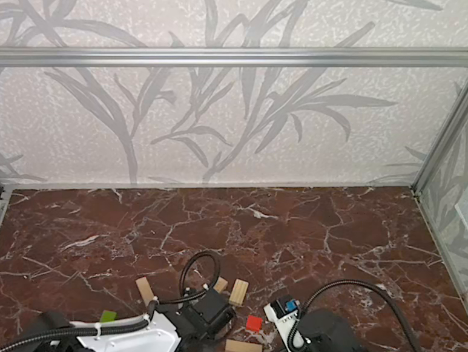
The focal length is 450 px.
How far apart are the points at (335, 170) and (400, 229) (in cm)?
23.5
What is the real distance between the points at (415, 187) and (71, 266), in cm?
97.1
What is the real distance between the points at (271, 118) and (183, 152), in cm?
24.7
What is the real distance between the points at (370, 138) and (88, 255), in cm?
79.2
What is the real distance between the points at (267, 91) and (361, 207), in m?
0.413
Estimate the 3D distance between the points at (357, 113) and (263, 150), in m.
0.249
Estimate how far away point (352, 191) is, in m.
1.251
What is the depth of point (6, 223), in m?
1.169
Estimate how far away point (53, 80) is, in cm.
103.4
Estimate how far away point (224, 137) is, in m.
1.169
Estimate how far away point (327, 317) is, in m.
0.631
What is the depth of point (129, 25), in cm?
93.7
